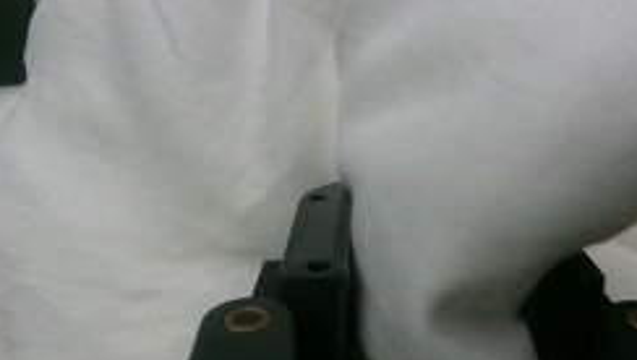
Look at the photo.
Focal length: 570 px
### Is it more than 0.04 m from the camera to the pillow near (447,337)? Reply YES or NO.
YES

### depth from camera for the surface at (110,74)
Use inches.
~5.8 in

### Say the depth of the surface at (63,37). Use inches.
~6.1 in

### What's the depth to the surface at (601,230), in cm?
~6.5 cm

